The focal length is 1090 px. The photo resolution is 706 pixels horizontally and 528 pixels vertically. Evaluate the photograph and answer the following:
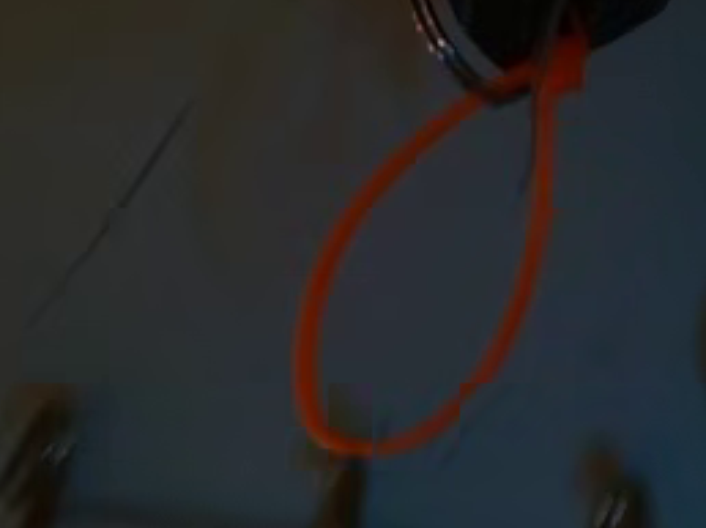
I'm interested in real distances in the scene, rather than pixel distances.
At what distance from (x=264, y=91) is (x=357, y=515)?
0.220 feet

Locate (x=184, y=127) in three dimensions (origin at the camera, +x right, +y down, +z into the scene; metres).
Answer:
(-0.026, -0.022, 0.173)

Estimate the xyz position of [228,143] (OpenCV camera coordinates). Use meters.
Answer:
(-0.019, -0.019, 0.173)

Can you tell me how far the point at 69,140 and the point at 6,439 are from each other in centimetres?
4.6

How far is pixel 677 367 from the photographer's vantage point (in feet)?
0.562

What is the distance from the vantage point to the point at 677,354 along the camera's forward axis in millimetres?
172

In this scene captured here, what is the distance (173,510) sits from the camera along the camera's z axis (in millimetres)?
165

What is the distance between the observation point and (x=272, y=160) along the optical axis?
17.3cm

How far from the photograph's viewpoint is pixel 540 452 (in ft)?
0.553

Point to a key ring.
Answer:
[452, 28]

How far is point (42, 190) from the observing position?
6.74 inches

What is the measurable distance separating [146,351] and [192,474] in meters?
0.020

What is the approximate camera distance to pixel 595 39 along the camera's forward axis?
8.9 cm

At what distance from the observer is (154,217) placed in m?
0.171
